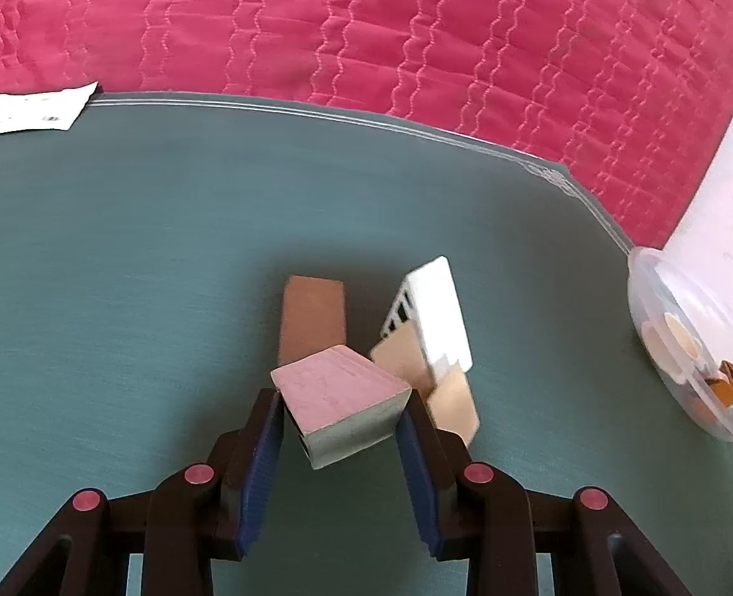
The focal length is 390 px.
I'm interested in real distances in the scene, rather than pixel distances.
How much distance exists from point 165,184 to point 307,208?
0.335ft

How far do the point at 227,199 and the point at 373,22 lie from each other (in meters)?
0.289

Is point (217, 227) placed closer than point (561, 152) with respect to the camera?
Yes

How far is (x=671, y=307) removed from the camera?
27.0cm

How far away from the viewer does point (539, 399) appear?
0.637ft

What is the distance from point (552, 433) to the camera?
0.180m

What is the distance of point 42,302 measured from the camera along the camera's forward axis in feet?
0.480

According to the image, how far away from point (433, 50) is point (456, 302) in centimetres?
36.5

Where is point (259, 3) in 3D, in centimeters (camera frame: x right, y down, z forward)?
(-10.7, -31.1, 31.7)

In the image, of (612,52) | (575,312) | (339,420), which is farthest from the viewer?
(612,52)

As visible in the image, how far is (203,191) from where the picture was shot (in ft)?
0.795

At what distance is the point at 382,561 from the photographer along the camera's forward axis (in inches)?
4.68

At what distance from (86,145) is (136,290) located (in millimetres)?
190

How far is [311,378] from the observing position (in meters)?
0.119

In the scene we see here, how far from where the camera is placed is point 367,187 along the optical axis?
300mm

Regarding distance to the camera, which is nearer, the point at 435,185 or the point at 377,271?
the point at 377,271

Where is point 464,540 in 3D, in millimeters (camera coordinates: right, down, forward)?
(20, 47, 64)

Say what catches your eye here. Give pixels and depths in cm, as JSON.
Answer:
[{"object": "green mat", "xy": [86, 294], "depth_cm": 15.9}, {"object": "pink block", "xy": [334, 391], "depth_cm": 11.3}, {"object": "brown block", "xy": [312, 313], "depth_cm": 17.5}]
